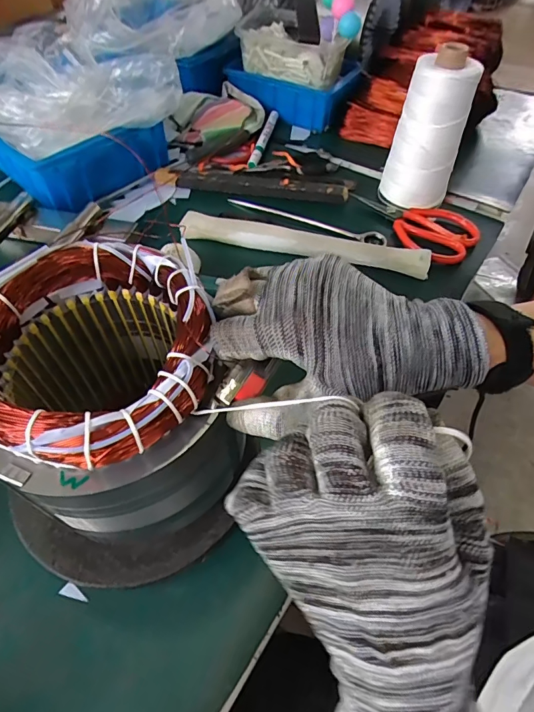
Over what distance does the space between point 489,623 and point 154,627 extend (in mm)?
289

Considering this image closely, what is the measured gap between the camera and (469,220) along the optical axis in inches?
21.21

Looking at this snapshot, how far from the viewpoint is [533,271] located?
55.01 inches

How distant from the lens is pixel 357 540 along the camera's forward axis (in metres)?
0.14

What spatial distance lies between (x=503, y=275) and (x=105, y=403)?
5.079 feet

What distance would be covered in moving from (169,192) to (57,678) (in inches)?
21.23

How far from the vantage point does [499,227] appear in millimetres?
538

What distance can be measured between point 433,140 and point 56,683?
608 millimetres

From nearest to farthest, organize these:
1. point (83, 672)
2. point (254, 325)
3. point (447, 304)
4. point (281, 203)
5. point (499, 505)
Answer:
point (254, 325) < point (447, 304) < point (83, 672) < point (281, 203) < point (499, 505)

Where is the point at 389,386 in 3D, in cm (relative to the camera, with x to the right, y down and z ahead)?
(6.5, 1.6, 22.6)

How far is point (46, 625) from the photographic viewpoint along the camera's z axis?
0.955 ft

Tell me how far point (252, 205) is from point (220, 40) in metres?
0.28

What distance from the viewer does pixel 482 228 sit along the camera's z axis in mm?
533

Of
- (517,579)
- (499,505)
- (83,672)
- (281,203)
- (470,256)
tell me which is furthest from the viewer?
(499,505)

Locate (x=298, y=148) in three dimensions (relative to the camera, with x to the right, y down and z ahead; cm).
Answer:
(4.9, -32.0, 65.6)

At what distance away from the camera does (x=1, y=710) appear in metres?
0.27

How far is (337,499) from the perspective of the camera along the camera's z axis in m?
0.15

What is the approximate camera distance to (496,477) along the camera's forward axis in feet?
3.47

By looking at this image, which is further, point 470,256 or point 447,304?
point 470,256

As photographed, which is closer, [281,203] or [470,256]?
[470,256]

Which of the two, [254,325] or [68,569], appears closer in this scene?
[254,325]

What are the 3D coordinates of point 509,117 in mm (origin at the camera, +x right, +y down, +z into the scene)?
(411, -404, 722)

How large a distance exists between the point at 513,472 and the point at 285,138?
974mm
